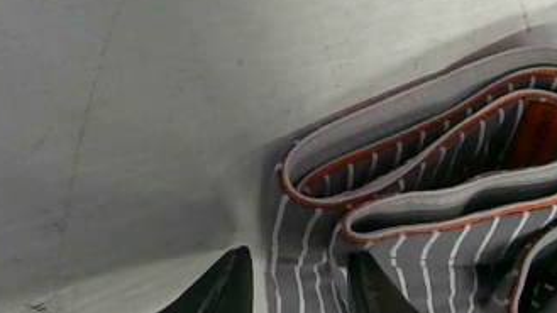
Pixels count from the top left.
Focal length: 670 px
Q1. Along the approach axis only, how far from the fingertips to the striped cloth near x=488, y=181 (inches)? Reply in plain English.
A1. The striped cloth lies ahead of the gripper tips, along the gripper axis, by 0.4 in.

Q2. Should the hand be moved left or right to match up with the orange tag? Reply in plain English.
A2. The orange tag lies to the gripper's right.

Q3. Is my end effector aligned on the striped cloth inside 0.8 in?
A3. No

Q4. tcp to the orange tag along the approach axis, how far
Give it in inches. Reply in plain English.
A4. The approach depth from the fingertips to the orange tag is about 1.2 in.

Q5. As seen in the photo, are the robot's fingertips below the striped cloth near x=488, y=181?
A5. Yes.

